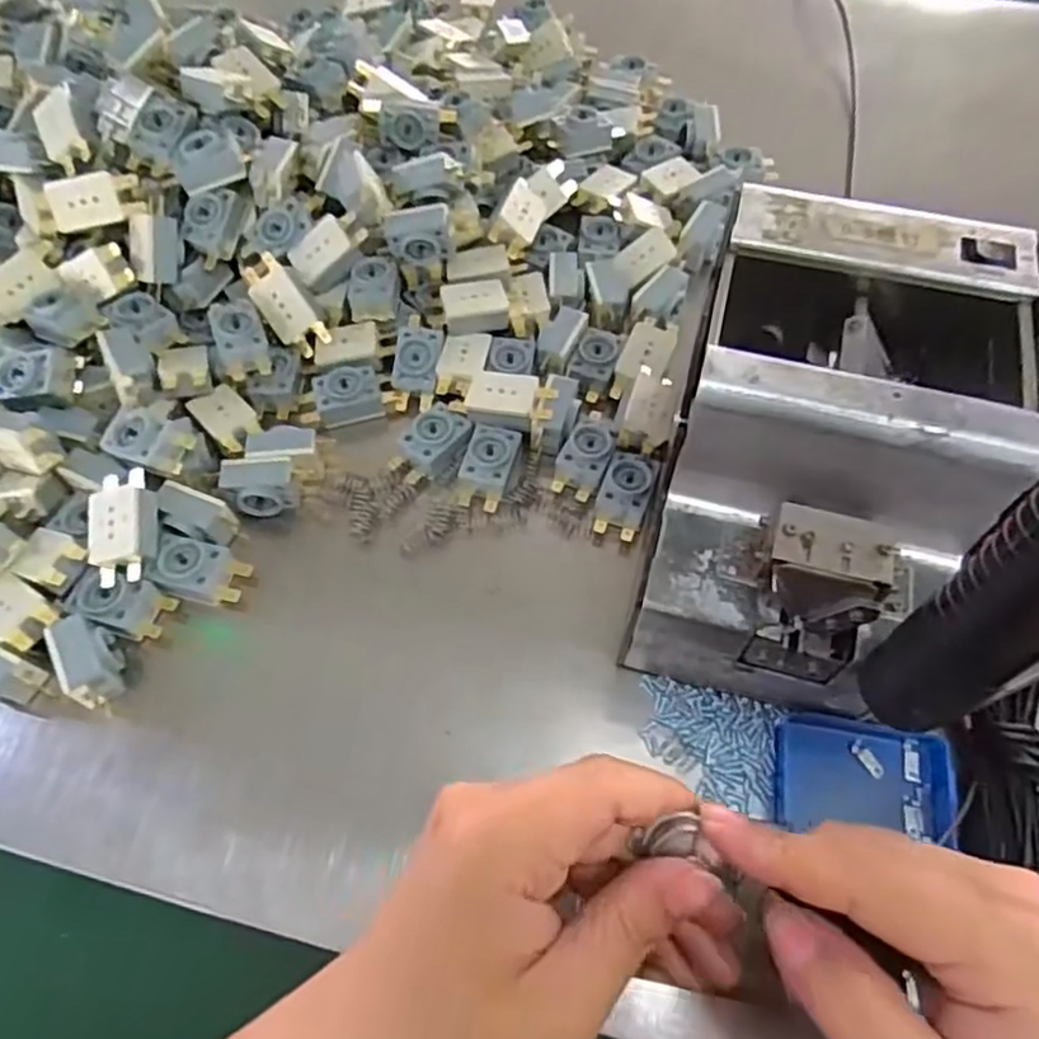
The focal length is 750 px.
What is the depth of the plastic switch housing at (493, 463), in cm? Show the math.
Edges: (509, 429), (485, 512)
True size ~ 4.7 cm
Size in the image = sqrt((509 - 485)**2 + (512 - 429)**2) = 86 px
Depth = focal length * true size / size in the image = 750 * 4.7 / 86 = 41.0 cm
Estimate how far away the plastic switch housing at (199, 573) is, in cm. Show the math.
Edges: (146, 565), (241, 591)
True size ~ 4.9 cm
Size in the image = sqrt((241 - 146)**2 + (591 - 565)**2) = 98 px
Depth = focal length * true size / size in the image = 750 * 4.9 / 98 = 37.5 cm
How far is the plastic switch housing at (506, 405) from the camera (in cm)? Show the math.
Edges: (464, 406), (549, 415)
True size ~ 4.7 cm
Size in the image = sqrt((549 - 464)**2 + (415 - 406)**2) = 85 px
Depth = focal length * true size / size in the image = 750 * 4.7 / 85 = 41.5 cm
